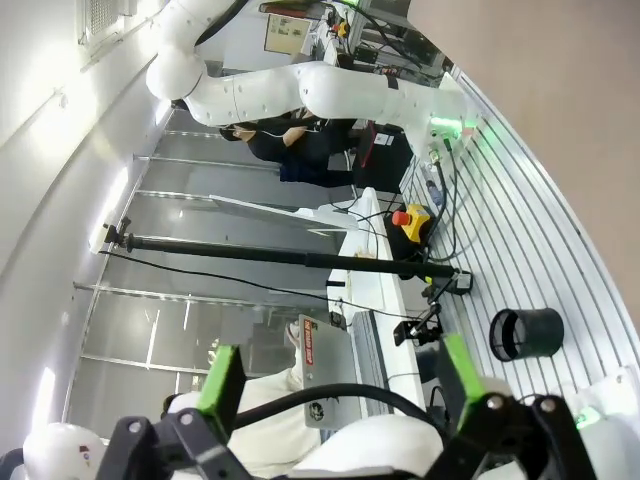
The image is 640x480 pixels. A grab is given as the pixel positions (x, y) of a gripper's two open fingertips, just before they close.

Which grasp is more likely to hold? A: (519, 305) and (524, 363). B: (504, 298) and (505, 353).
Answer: A

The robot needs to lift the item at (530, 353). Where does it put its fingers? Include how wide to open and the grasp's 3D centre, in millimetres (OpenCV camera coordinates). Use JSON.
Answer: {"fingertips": [[520, 364], [522, 306]], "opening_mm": 90, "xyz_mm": [309, 133, 481]}

